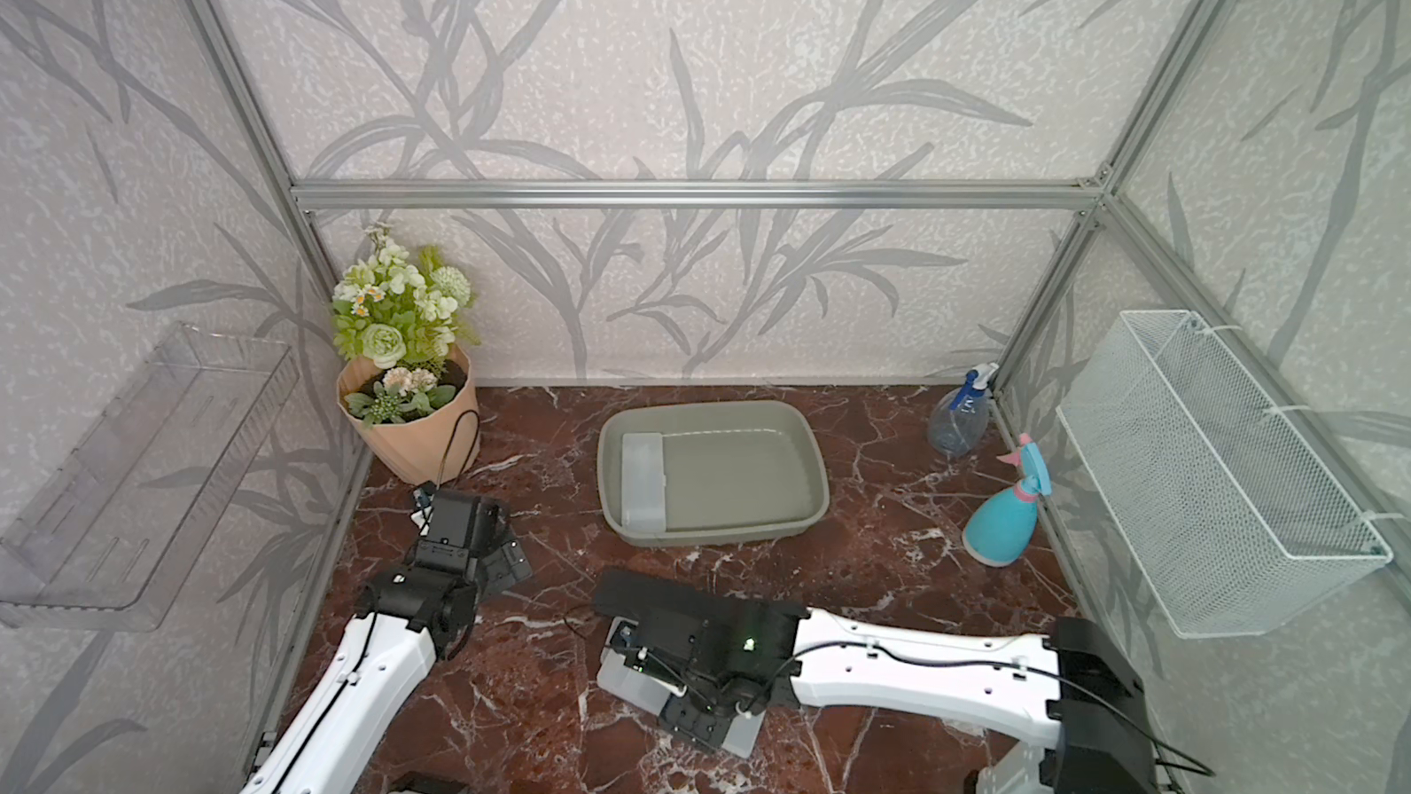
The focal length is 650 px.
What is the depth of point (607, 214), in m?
1.013
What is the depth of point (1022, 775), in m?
0.549
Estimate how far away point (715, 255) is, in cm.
107.2
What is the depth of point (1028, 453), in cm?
88.3
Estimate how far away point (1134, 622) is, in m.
0.940
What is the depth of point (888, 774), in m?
0.809
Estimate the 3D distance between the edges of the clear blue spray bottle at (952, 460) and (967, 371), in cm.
17.5
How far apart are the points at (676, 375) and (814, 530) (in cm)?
42.1
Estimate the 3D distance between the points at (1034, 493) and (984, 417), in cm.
22.1
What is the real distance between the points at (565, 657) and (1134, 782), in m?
0.659
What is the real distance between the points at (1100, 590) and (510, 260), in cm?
106.8
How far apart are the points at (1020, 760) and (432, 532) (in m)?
0.558
